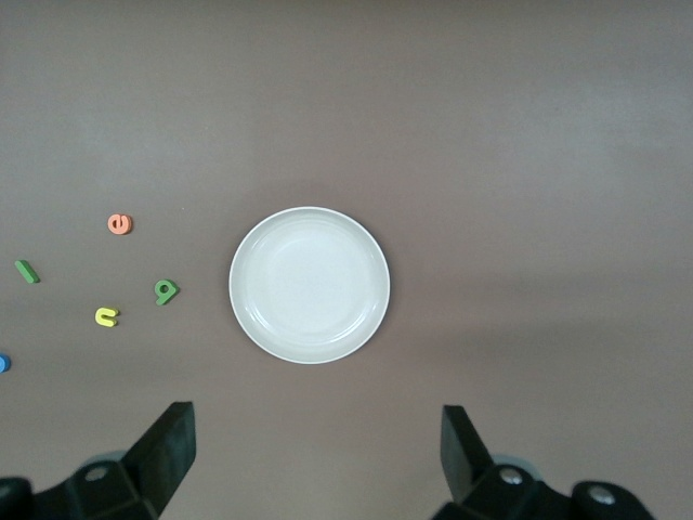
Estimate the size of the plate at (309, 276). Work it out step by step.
Actual size ~ 19.6 cm
Opposite edges: (230, 285), (389, 285)
Size in the image = 389 - 230 = 159 px
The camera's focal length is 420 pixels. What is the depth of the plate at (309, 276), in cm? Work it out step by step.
Depth = focal length * actual size / size in the image = 420 * 19.6 / 159 = 51.8 cm
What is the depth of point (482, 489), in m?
0.100
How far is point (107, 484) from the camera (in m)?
0.101
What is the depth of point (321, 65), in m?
0.502
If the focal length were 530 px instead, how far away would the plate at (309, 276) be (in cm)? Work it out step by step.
Depth = focal length * actual size / size in the image = 530 * 19.6 / 159 = 65.3 cm
